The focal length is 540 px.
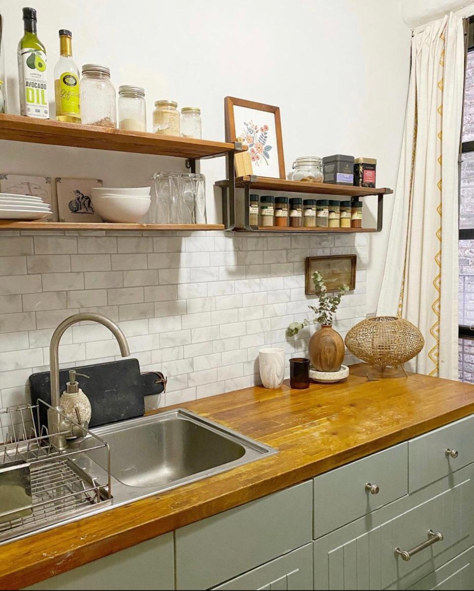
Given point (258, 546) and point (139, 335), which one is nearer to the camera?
point (258, 546)

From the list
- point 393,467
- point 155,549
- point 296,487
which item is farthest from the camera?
point 393,467

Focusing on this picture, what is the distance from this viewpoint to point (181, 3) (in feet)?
6.64

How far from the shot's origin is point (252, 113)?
2238 mm

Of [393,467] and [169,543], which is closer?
[169,543]

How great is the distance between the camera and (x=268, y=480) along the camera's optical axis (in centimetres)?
142

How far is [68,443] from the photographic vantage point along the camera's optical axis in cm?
167

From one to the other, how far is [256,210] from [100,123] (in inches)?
29.1

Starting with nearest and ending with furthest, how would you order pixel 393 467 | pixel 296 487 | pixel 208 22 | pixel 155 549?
pixel 155 549
pixel 296 487
pixel 393 467
pixel 208 22

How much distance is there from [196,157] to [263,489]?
47.5 inches

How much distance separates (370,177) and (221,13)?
0.96 meters

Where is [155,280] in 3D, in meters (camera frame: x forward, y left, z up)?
(2.01, 0.30, 0.06)

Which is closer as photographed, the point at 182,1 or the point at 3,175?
the point at 3,175

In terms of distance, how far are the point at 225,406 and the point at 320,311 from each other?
2.21 feet

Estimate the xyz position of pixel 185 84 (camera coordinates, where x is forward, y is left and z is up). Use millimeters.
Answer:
(2053, 196, 799)

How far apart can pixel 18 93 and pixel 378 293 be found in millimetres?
1984

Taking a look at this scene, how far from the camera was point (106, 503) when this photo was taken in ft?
4.25

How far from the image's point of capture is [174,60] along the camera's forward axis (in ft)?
6.61

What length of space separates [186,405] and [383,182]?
62.5 inches

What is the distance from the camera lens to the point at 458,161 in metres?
2.78

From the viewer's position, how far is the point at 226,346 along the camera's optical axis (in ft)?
7.38

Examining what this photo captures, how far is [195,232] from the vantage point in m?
2.09

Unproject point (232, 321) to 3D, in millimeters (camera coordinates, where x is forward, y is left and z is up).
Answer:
(2258, 20, -109)
